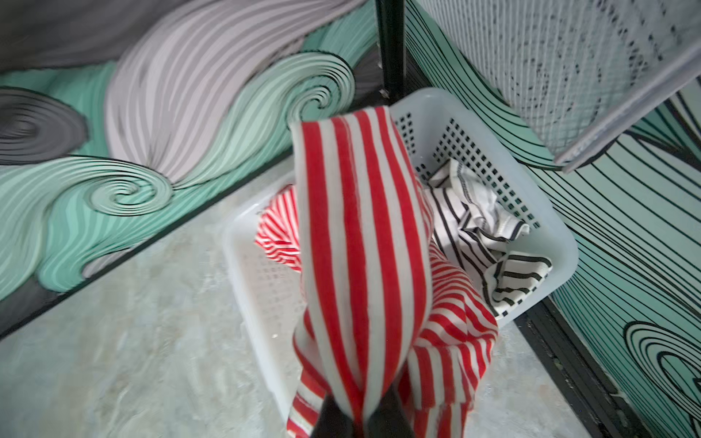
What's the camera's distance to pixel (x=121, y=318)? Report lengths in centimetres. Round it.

That's 44 centimetres.

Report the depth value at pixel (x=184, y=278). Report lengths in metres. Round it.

Its depth is about 0.44 metres.

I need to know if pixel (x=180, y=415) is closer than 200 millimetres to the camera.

nope

